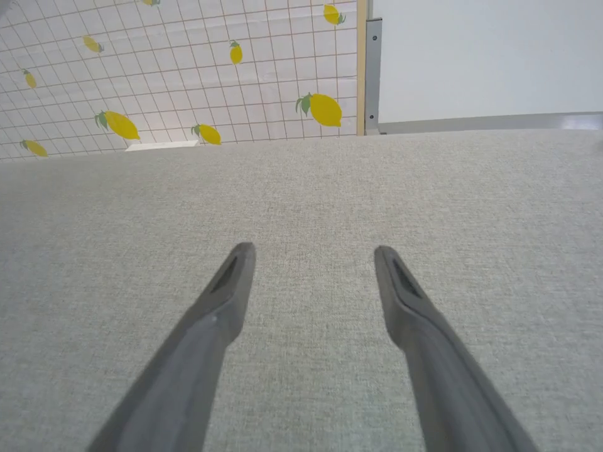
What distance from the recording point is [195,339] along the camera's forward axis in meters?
0.071

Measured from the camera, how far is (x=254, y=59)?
2.468ft

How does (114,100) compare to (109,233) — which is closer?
(109,233)

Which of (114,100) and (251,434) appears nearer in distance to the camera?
(251,434)

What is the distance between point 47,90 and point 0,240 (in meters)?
0.845

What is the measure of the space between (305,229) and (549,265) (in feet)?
0.497

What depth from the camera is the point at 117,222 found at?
25.5 centimetres

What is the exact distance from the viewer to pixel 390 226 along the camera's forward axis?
217 millimetres

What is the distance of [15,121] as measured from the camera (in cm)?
92.2

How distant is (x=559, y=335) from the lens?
0.148 m

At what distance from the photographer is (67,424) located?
0.465ft

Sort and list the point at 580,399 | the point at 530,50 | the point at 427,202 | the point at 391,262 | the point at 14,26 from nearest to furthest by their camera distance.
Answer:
the point at 391,262, the point at 580,399, the point at 427,202, the point at 14,26, the point at 530,50

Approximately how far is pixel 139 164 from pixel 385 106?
2.766ft

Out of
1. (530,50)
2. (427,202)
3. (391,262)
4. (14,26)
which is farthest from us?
(530,50)

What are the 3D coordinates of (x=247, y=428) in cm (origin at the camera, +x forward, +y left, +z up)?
(13.4, 2.3, -8.8)

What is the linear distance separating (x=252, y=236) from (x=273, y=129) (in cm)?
70.5

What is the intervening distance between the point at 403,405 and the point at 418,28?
3.216ft

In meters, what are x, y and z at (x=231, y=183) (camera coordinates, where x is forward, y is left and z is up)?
(0.287, 0.064, 0.039)

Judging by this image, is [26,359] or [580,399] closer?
[580,399]

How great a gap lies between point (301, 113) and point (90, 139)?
25.89 inches

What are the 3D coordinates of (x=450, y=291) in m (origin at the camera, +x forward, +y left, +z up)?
(0.172, -0.083, -0.037)

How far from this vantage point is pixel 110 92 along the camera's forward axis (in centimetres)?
83.8

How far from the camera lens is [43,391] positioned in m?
0.154
